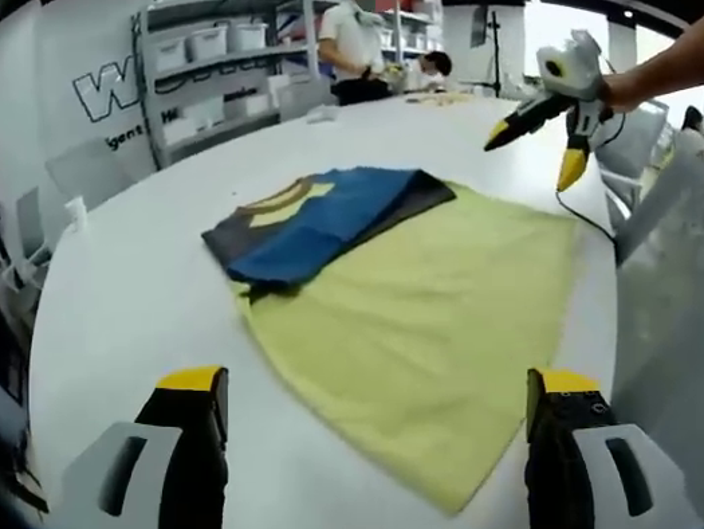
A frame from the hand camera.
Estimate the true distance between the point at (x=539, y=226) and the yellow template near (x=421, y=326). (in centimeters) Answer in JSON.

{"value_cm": 22.4}

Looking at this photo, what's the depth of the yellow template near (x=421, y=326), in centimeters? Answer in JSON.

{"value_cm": 21.7}

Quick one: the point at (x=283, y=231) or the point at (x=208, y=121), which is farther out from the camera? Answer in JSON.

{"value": "point at (x=208, y=121)"}

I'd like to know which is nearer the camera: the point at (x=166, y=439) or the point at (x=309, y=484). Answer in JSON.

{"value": "point at (x=166, y=439)"}

